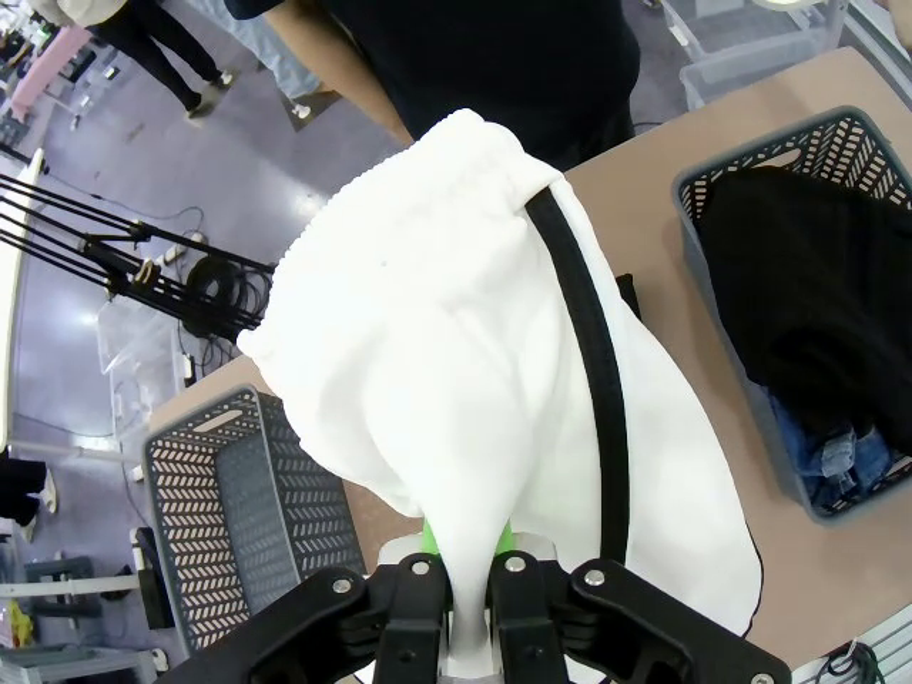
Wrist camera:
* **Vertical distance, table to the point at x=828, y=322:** 226 millimeters
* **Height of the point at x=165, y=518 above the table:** 112 millimeters
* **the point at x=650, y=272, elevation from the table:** 0 millimeters
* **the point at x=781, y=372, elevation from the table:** 204 millimeters
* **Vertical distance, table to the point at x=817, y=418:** 174 millimeters
